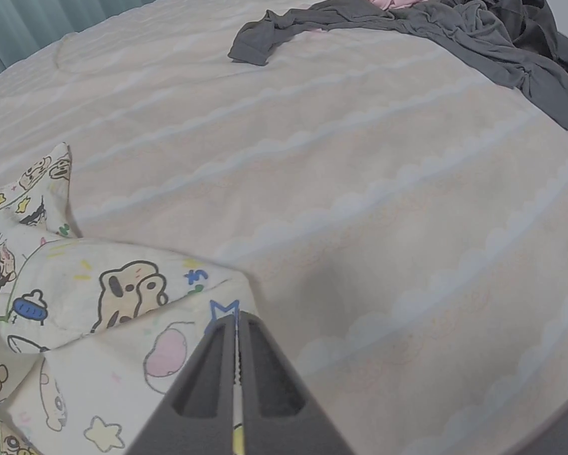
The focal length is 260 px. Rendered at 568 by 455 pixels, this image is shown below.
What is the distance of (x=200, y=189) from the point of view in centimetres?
19.1

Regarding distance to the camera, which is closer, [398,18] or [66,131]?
[66,131]

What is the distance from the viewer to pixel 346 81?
266 mm

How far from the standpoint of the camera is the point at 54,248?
0.372 ft

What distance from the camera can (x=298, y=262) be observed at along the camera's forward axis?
0.164m

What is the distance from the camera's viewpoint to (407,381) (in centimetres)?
13.0

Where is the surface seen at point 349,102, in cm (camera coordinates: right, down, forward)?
(7.1, -12.3, 24.4)

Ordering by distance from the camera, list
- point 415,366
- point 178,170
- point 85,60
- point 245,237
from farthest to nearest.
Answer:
point 85,60
point 178,170
point 245,237
point 415,366

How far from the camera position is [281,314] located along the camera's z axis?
14.8 centimetres

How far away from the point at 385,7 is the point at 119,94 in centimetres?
45.1

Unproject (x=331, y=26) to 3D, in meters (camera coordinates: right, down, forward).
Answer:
(0.093, -0.322, 0.352)

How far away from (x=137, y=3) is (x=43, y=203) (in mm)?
1240

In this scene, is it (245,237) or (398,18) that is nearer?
(245,237)

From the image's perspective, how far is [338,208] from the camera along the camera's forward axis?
7.18 inches

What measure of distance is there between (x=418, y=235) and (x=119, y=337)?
198 millimetres

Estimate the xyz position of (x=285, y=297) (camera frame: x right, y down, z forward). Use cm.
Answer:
(0.1, 4.1, 15.3)

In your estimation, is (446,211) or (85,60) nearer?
(446,211)

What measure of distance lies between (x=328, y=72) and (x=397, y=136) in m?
0.126

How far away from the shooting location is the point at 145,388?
12.0cm

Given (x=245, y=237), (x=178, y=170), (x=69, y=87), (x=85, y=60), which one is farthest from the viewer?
(x=85, y=60)

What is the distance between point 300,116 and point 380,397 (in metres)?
0.225

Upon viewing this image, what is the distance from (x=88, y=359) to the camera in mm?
122

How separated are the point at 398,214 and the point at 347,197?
0.125 ft
